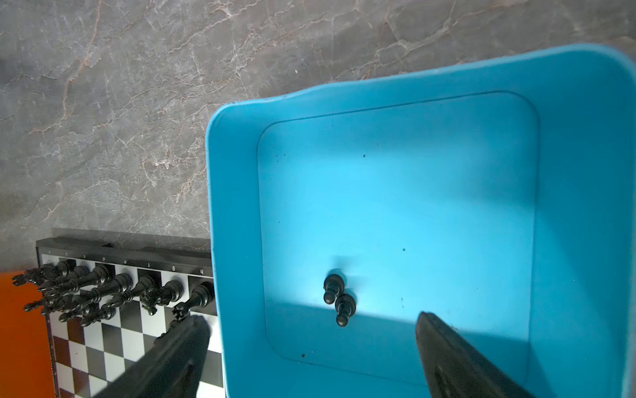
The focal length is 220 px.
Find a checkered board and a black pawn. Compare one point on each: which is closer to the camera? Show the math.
Checkered board: at (93, 351), depth ≈ 25.1 cm
Black pawn: at (334, 284), depth ≈ 16.4 cm
Compare the depths: 16.4 < 25.1
Closer to the camera: black pawn
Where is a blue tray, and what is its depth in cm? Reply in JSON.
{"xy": [447, 184], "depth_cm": 14.3}
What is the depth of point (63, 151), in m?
0.262
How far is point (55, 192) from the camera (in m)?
0.274
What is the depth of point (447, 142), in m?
0.141
